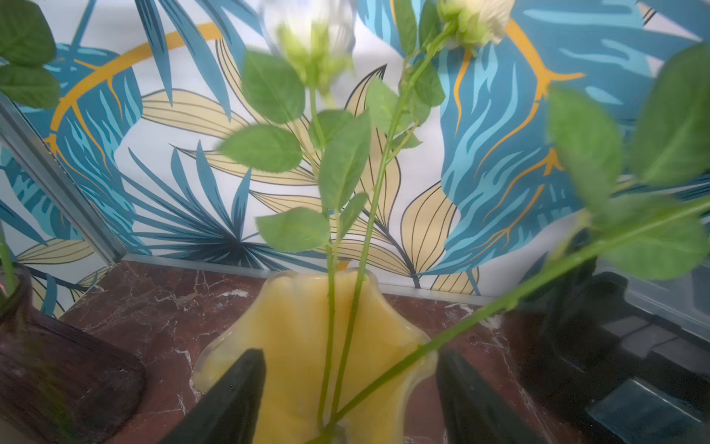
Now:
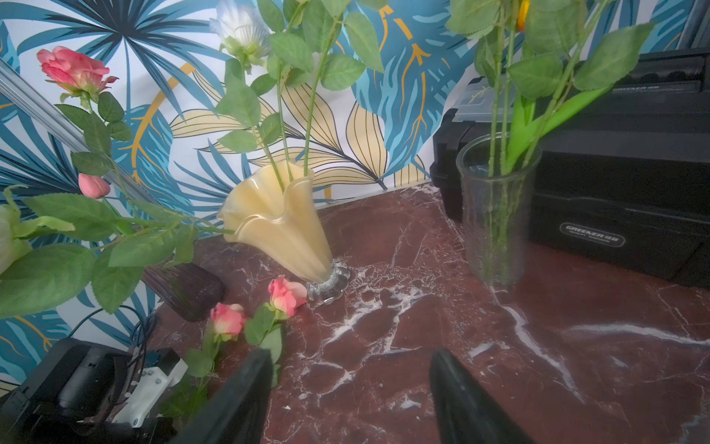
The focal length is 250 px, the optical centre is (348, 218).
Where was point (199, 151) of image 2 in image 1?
[177, 151]
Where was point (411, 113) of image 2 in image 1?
[499, 221]
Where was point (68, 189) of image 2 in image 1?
out of view
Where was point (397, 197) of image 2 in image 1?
[441, 315]
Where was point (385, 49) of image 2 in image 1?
[514, 139]
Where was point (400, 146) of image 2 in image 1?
[463, 251]
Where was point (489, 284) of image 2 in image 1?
out of view
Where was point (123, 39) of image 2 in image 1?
out of view
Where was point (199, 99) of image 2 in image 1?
[208, 83]
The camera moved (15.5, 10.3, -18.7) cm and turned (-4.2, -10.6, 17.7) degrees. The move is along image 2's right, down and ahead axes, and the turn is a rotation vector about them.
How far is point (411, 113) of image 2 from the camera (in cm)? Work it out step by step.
Same point in image 1: (499, 221)
Lens distortion: small
Corrected for the turn = (499, 221) rotated by (4.2, 10.6, -17.7) degrees = (562, 141)
Shift in x = 562 - 411 = 151 px
Pixels from centre = 562 - 348 = 214 px
Depth = (focal length * move right - pixels from centre * move ahead) / shift = (250 * 15.5 - 214 * (-18.7)) / 151 = (3875 - (-4001.8)) / 151 = 7876.8 / 151 = 52.2 cm
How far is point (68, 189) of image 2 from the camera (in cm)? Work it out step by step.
Same point in image 1: out of view, so can't triangulate
Estimated depth ≈ 59.2 cm
